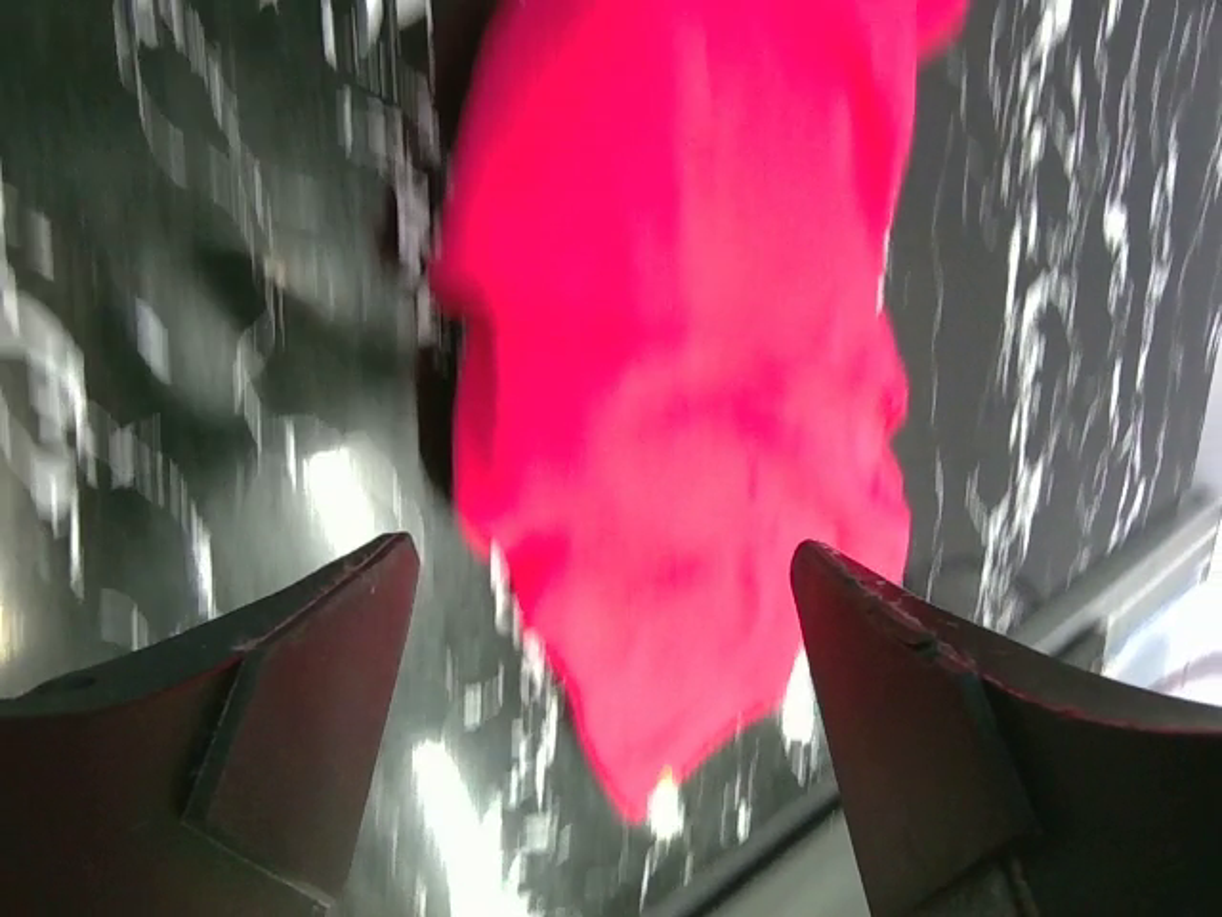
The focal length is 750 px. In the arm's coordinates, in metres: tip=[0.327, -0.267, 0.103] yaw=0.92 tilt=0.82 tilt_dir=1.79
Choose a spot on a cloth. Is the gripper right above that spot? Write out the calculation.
Cloth: pixel (676, 172)
Going straight down, the gripper lands at: (459, 475)
Gap right in the picture ≈ 0.046 m
Gap up in the picture ≈ 0.079 m
Picture right, in the arm's axes = (cos(yaw), sin(yaw)) = (cos(0.92), sin(0.92)) = (0.606, 0.796)
Picture up, in the arm's axes = (-sin(yaw), cos(yaw)) = (-0.796, 0.606)
Move = gap right × picture right + gap up × picture up = 0.046 × (0.606, 0.796) + 0.079 × (-0.796, 0.606) = (-0.035, 0.084) m
Goal = tip + move = (0.327, -0.267) + (-0.035, 0.084) = (0.292, -0.183) m
Distance to move = √((-0.035)² + 0.084²) = 0.091 m
Lined up (within 0.02 m)? 0.091 ≥ 0.02, so no
